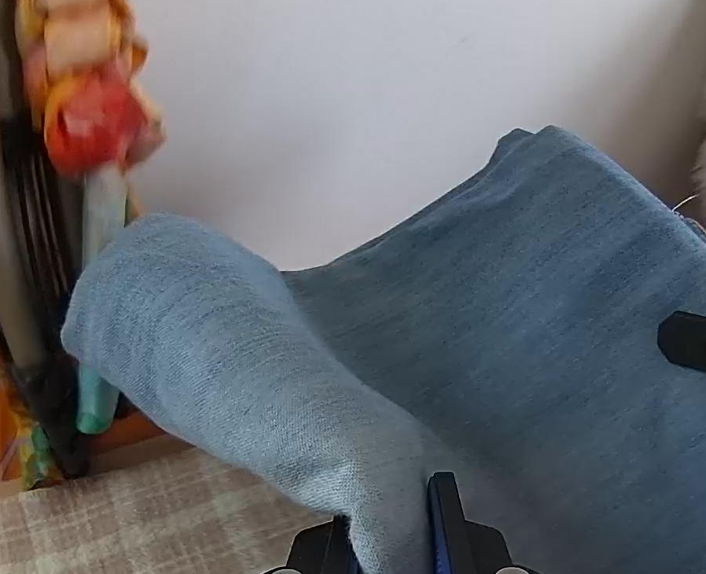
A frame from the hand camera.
[request] So how far away from us is pixel (387,482) in this picture?
[reply] About 93mm
[request] Tell which is farther away: pixel (555,42) or pixel (199,92).
[reply] Pixel (555,42)
[request] Taking depth into account, what's the distance between pixel (199,92) and pixel (377,158)?
[reply] About 117mm
[request] Which one is more in the foreground, pixel (544,269) or pixel (626,416)?
[reply] Pixel (626,416)
[request] Please tell me the depth of pixel (377,158) as seen from the camera.
[reply] About 290mm
[request] Camera-to-pixel (418,321) range?
[reply] About 174mm
